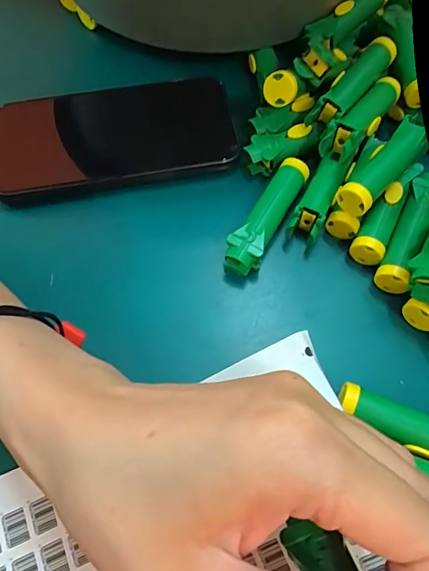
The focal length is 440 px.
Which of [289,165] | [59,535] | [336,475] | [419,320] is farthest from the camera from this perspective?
[289,165]

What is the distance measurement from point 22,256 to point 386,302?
239mm

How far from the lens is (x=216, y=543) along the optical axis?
0.376ft

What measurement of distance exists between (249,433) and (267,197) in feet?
0.605

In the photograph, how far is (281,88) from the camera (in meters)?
0.257

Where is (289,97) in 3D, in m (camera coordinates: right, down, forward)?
(0.045, -0.112, 0.260)

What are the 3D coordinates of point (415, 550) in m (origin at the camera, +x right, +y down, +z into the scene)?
(0.049, 0.065, 0.108)

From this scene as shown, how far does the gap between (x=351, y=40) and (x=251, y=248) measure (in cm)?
19.4

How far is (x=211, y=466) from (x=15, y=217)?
234 millimetres

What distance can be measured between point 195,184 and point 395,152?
124mm

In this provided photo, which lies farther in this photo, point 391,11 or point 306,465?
point 391,11

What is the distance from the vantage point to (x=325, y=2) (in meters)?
0.295

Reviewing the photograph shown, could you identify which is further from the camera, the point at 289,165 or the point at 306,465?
the point at 289,165

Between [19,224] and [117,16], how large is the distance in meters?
0.164

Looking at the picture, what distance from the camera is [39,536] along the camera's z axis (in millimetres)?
203

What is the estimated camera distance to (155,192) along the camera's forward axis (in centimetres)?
28.9

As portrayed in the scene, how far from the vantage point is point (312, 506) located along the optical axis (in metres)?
0.106

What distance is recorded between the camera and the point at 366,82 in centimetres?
28.3

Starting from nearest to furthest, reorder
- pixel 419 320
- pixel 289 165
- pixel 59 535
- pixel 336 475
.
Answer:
pixel 336 475 < pixel 59 535 < pixel 419 320 < pixel 289 165

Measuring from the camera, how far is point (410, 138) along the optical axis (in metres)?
0.261

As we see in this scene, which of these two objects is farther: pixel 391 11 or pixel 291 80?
pixel 391 11

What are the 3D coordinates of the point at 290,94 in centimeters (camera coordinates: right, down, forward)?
(4.5, -11.3, 26.0)

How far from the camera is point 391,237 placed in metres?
0.259
